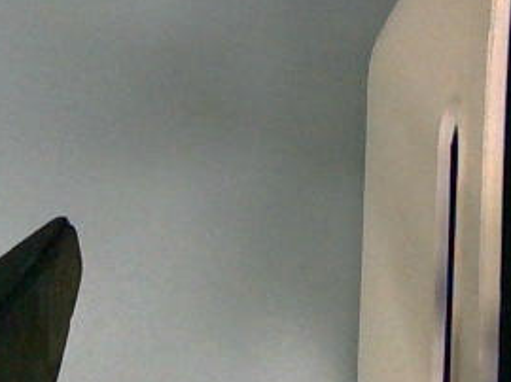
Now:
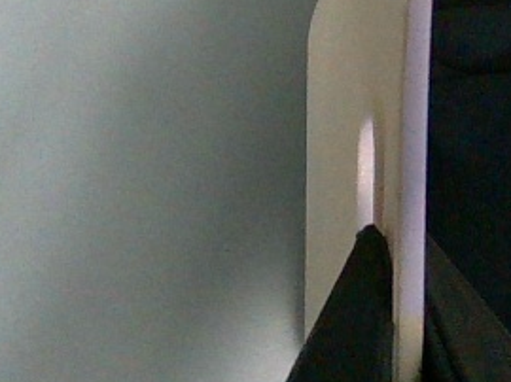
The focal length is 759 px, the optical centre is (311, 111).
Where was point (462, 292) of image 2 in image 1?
on the gripper
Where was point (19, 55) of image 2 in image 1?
[46, 75]
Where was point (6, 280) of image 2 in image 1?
hidden
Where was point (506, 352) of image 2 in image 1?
on the gripper
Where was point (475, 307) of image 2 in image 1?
on the gripper
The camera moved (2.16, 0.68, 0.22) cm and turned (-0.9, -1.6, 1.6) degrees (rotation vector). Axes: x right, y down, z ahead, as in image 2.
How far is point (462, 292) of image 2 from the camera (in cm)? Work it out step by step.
Same point in image 1: it moves with the camera, so can't triangulate
Depth ≈ 8.1 cm
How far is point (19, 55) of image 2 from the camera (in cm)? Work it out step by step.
Same point in image 1: (46, 75)
Lens distortion: small
With the camera's turn undone = (46, 75) rotated by (0.9, 1.6, -1.6) degrees = (68, 70)
Disparity in x = 68 - 19 = 49 px
Pixels from centre = 68 - 311 = -243 px
Depth = (focal length × move right - pixels from centre × move ahead) / disparity = (759 × 2.16 - (-243) × 0.22) / 49 = (1639.44 - (-53.46)) / 49 = 1692.9 / 49 = 34.5 cm
